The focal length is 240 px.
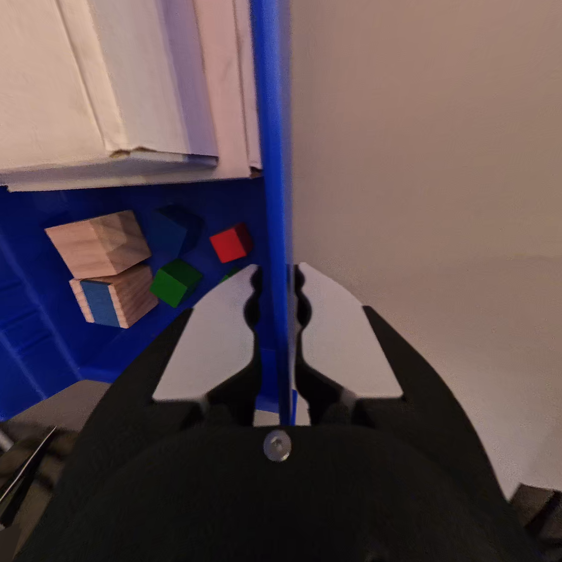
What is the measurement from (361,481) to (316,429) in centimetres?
1.2

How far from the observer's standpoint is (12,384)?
0.170 metres

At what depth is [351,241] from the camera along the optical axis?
0.166 meters

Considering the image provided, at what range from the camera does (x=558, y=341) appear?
167 mm

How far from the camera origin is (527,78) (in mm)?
115

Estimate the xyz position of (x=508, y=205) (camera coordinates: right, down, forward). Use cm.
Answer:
(13.3, -4.5, 13.8)

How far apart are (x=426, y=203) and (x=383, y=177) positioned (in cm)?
3.1

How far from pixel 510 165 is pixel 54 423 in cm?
64.2

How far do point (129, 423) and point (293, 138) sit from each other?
0.515ft

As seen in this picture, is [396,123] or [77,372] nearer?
[396,123]

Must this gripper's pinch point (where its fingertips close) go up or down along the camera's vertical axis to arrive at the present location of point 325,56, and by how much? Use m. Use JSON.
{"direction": "up", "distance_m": 0.113}

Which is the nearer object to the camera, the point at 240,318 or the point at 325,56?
the point at 240,318

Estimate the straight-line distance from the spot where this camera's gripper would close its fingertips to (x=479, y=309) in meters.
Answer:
0.147

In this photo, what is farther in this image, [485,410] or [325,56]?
[485,410]

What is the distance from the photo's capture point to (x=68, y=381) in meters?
0.204

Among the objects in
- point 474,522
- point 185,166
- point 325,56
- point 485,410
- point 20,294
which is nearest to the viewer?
point 474,522

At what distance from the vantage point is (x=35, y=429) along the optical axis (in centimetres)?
43.5

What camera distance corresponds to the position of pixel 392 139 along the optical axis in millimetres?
136

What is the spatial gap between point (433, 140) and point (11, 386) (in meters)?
0.322

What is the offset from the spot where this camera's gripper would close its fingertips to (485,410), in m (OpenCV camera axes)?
(0.179, 0.119, 0.060)

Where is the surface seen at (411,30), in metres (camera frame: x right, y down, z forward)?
(0.064, -0.123, 0.116)

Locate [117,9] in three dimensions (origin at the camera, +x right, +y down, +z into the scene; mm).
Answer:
(-36, -60, 52)

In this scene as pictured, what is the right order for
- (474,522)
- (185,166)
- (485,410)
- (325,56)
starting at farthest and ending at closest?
(485,410), (325,56), (185,166), (474,522)

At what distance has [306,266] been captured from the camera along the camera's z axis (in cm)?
12.3

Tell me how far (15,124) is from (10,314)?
17.2 cm

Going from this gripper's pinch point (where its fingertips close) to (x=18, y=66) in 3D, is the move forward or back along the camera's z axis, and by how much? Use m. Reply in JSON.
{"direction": "back", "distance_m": 0.092}

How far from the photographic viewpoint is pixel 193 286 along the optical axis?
0.190m
